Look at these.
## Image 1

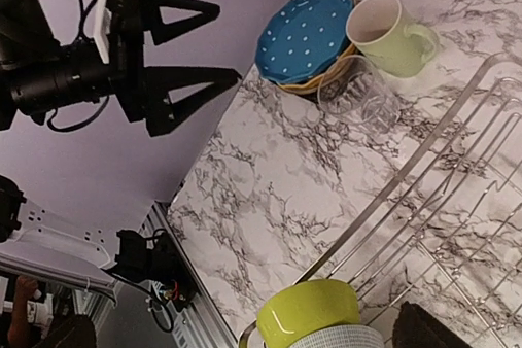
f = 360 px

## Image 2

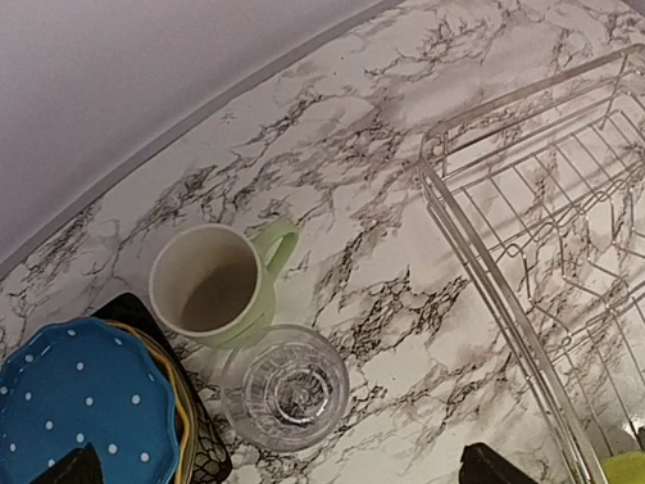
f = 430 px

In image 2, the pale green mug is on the left.
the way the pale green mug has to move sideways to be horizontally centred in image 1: left.
